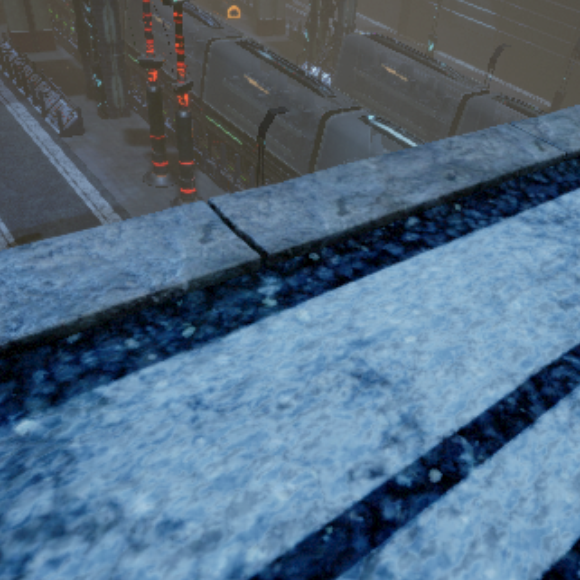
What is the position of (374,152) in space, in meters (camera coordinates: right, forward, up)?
(3.26, 21.18, 5.12)

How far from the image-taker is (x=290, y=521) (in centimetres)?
86

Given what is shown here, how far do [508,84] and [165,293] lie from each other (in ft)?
145

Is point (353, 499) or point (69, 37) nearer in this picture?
point (353, 499)

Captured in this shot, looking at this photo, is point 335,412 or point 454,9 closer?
point 335,412

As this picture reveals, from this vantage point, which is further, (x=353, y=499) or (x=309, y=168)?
(x=309, y=168)

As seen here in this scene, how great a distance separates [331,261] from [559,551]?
80cm

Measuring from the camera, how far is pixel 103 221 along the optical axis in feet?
75.1

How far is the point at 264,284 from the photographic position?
132cm

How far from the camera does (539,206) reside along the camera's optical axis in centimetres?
170

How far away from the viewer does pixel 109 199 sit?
24.1 metres

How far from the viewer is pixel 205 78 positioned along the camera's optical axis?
26.9 meters

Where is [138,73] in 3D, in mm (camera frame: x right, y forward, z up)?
(-7803, 32496, 11631)

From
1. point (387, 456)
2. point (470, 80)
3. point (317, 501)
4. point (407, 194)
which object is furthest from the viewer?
point (470, 80)

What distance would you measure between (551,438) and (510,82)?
44890 millimetres

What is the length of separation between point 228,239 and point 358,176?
49cm

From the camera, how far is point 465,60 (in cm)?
4264

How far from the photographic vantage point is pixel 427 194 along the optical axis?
160cm

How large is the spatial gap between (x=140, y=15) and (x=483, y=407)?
115 feet

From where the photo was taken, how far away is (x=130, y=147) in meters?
27.6

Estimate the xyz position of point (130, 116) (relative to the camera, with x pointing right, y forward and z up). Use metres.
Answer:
(-7.56, 30.12, 8.61)

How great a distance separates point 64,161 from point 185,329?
27.1 m

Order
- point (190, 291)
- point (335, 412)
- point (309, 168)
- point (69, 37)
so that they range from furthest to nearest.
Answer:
point (69, 37) → point (309, 168) → point (190, 291) → point (335, 412)
